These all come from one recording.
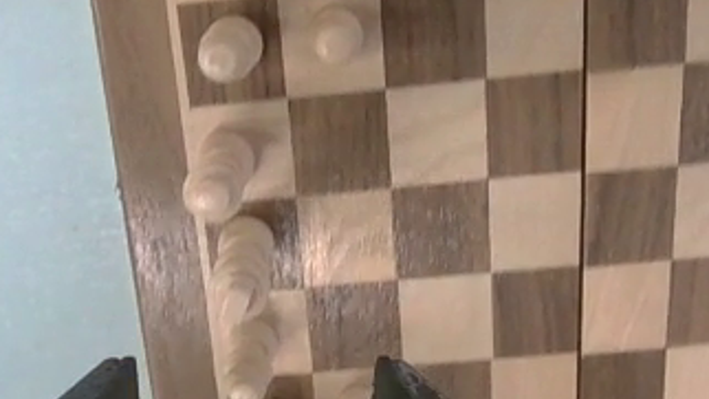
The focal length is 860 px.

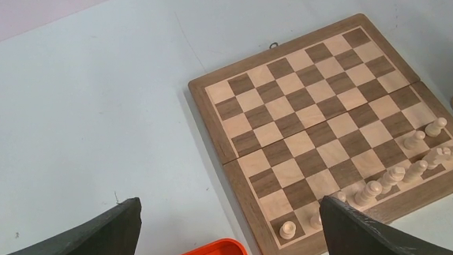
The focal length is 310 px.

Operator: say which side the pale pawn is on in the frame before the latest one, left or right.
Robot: left
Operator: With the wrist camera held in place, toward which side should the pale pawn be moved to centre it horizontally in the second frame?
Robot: left
